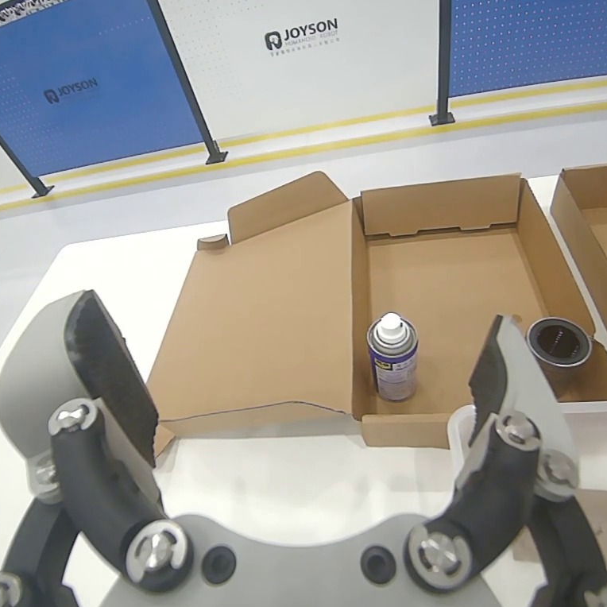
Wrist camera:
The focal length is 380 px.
The upright spray can is roughly 4.2 centimetres across.
The depth of the black cylinder is 33.1 centimetres.
Relative to the camera, the upright spray can sits at a depth of 32.5 centimetres.
